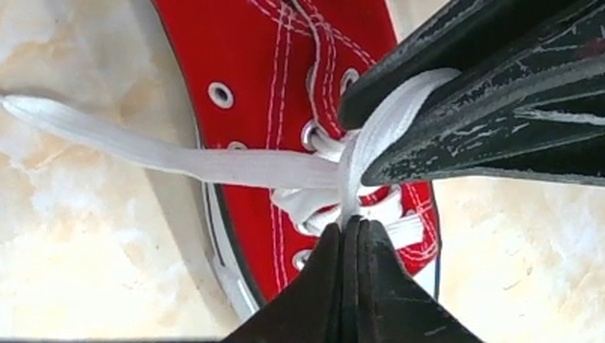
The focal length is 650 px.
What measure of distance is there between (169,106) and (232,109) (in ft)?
0.178

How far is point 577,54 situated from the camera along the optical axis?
0.388 ft

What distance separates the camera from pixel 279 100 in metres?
0.173

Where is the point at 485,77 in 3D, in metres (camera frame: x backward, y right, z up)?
(-0.129, 0.037, 0.019)

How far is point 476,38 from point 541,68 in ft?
0.068

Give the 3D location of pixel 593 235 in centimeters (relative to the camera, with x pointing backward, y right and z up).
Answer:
(-35.1, 16.3, -3.6)

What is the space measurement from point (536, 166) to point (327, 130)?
5.6 cm

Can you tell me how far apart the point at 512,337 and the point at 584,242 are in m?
0.067

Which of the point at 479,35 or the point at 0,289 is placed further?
the point at 0,289

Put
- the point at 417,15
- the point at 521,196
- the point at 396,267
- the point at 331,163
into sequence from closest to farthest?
the point at 396,267 → the point at 331,163 → the point at 417,15 → the point at 521,196

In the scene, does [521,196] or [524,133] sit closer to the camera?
[524,133]

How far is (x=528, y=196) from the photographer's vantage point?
321 millimetres

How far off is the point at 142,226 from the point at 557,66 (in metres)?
0.159

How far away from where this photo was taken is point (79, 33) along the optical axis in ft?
0.694

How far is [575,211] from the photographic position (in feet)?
1.115

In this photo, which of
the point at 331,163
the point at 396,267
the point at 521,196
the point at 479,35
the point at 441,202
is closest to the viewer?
the point at 396,267

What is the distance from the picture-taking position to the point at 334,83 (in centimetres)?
17.2

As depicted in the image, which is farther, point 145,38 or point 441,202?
point 441,202

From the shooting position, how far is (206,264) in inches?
9.77

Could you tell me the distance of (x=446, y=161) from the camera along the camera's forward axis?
0.146 meters

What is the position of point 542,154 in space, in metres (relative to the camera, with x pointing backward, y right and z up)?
(-0.153, 0.058, 0.004)

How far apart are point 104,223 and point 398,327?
16.3cm

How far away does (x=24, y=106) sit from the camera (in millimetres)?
208
